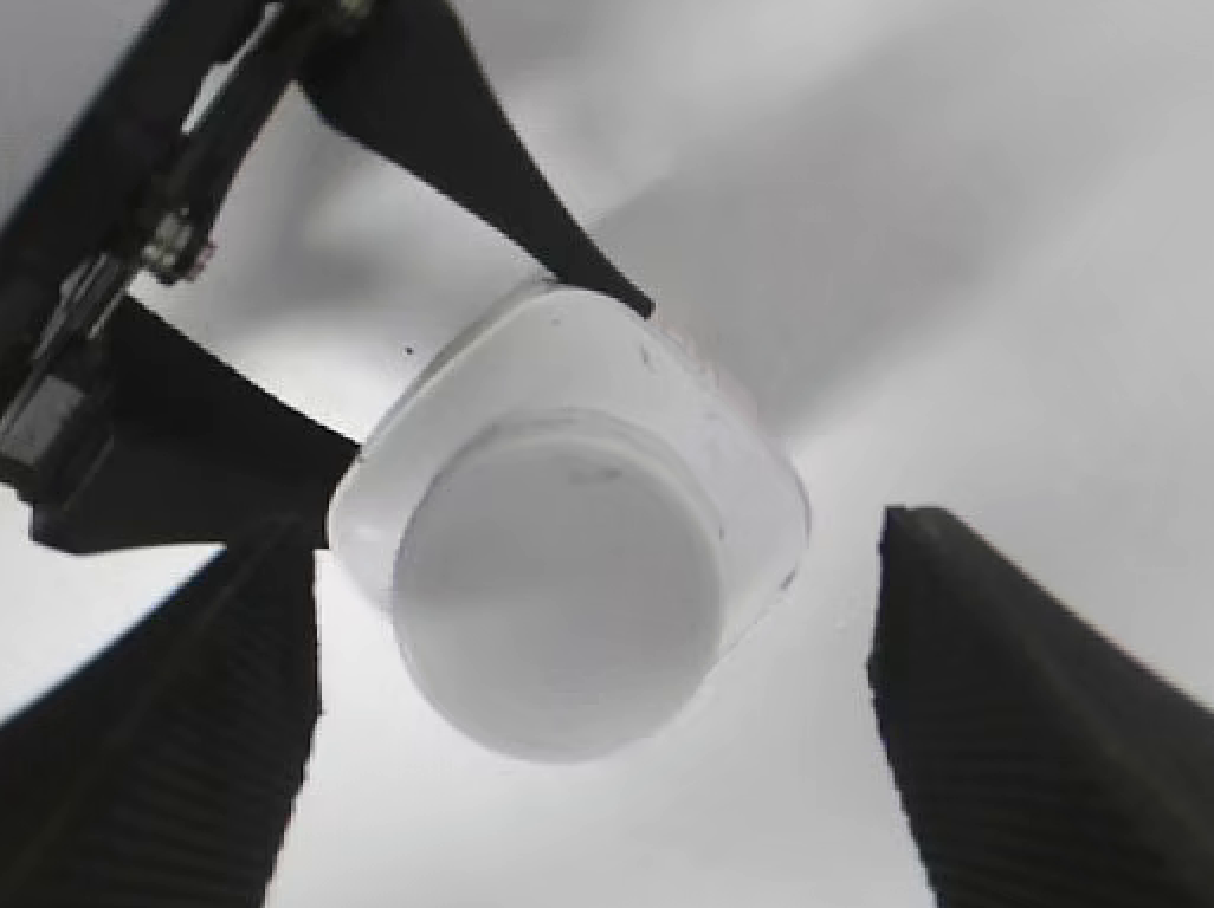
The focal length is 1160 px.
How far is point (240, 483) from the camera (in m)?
0.184
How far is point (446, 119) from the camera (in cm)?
16.9
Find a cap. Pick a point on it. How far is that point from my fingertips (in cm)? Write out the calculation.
Where the fingertips would meet: pixel (600, 598), depth ≈ 12.1 cm
Cap: pixel (552, 585), depth ≈ 13.6 cm
Forward = object depth − fingertip depth = 13.6 − 12.1 = 1.5 cm
Right of the fingertips ≈ -0.6 cm
Down from the fingertips ≈ 0.2 cm
Straight-line distance = √(forward² + right² + down²) = √(1.5² + (-0.6)² + 0.2²) = 1.6 cm
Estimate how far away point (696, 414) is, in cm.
16.3
